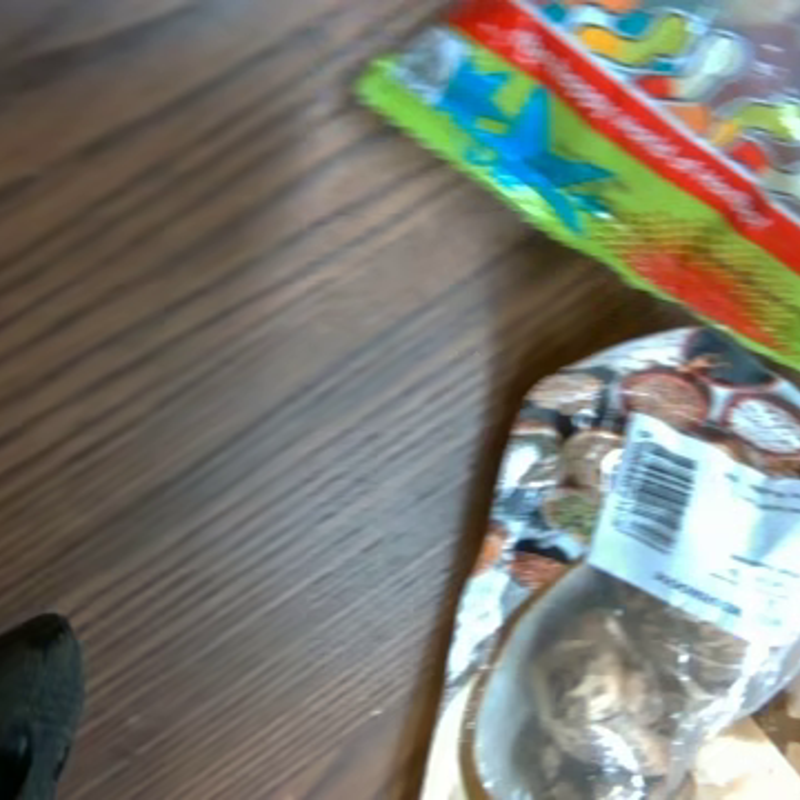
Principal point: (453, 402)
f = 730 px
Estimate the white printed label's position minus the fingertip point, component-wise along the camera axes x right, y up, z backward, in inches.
2.3, 0.2, -2.5
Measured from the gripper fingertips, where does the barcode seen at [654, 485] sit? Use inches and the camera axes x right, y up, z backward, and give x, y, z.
1.8, 0.6, -2.6
